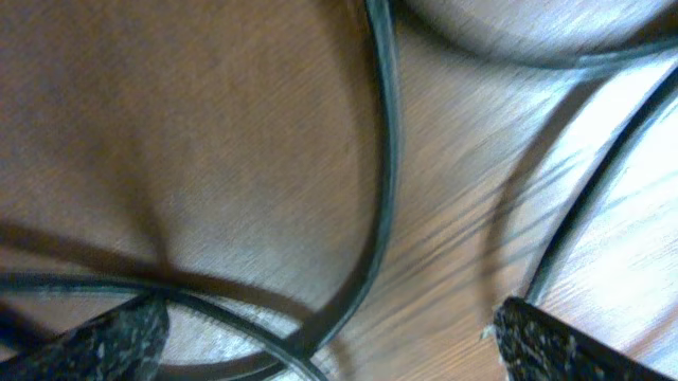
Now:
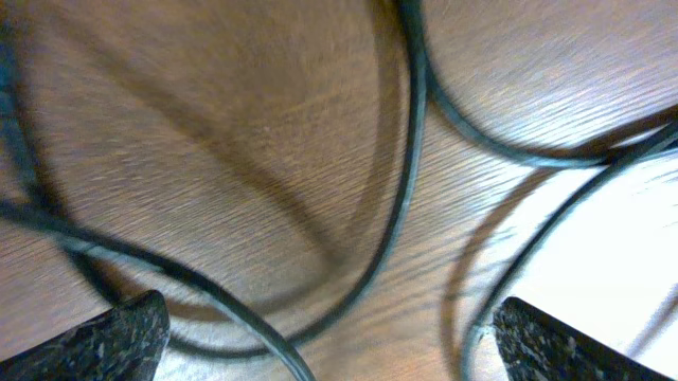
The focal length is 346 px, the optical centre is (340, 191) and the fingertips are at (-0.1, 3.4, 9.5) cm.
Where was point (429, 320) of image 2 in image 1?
[466, 304]
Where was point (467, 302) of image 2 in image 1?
[512, 271]
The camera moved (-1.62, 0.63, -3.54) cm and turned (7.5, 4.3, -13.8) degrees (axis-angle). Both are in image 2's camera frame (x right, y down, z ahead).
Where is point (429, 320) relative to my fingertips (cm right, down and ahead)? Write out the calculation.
Match in image 1: (466, 304)
Lens distortion: small
With the camera's turn undone = (466, 304) rotated by (-7.5, -4.3, 13.8) degrees = (407, 379)
Disparity in y = 379 - 320 = 59 px
Pixels from centre = 379 - 191 = 188 px
Depth = (focal length * move down - pixels from centre * move ahead) / disparity = (346 * 0.63 - 188 * (-3.54)) / 59 = (217.98 - (-665.52)) / 59 = 883.5 / 59 = 15.0 cm
Right of the camera = (x - centre x) * depth / focal length = (429 - 340) * 15.0 / 346 = 3.9 cm
Down from the camera = (y - centre y) * depth / focal length = (320 - 191) * 15.0 / 346 = 5.6 cm
From the fingertips = (right, down, depth) - fingertips = (3.9, 5.6, 15.0) - (-0.1, 3.4, 9.5) = (4.0, 2.2, 5.5) cm
Between the fingers? no
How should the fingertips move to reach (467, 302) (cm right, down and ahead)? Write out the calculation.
Match in image 1: (512, 271)
Lens distortion: small
With the camera's turn undone = (512, 271) rotated by (-7.5, -4.3, 13.8) degrees = (459, 354)
Disparity in y = 354 - 302 = 52 px
Pixels from centre = 354 - 191 = 163 px
Depth = (focal length * move down - pixels from centre * move ahead) / disparity = (346 * 0.63 - 163 * (-3.54)) / 52 = (217.98 - (-577.02)) / 52 = 795 / 52 = 15.3 cm
Right of the camera = (x - centre x) * depth / focal length = (467 - 340) * 15.3 / 346 = 5.6 cm
Down from the camera = (y - centre y) * depth / focal length = (302 - 191) * 15.3 / 346 = 4.9 cm
From the fingertips = (right, down, depth) - fingertips = (5.6, 4.9, 15.3) - (-0.1, 3.4, 9.5) = (5.7, 1.5, 5.8) cm
Between the fingers? no
